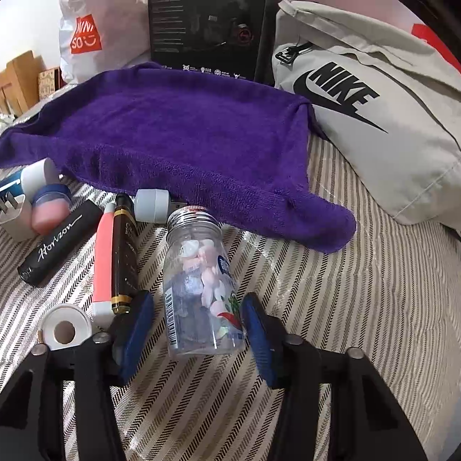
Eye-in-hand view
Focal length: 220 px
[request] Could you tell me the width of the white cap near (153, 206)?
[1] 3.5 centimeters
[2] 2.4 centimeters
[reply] 2
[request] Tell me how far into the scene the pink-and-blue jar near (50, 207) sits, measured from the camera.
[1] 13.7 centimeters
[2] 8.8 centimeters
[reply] 1
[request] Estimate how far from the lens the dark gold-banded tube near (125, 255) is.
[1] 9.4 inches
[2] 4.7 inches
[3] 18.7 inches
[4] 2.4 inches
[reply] 2
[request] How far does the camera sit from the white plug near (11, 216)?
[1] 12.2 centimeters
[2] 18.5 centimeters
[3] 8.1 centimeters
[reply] 1
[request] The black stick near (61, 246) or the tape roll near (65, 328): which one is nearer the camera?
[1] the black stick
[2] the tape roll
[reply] 2
